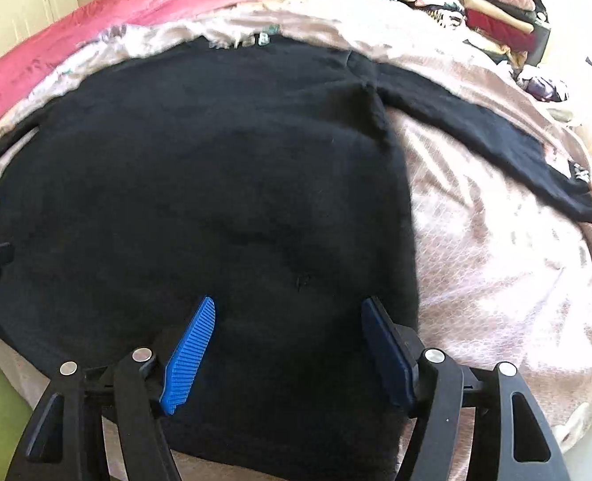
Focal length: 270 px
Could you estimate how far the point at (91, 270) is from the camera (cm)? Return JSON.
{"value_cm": 13}
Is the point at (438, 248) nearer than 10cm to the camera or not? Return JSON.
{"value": false}
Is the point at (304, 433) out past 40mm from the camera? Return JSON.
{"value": true}
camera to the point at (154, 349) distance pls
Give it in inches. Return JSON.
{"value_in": 3}
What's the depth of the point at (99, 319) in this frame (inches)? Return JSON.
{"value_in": 5}
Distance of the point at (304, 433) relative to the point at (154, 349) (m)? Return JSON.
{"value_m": 0.07}
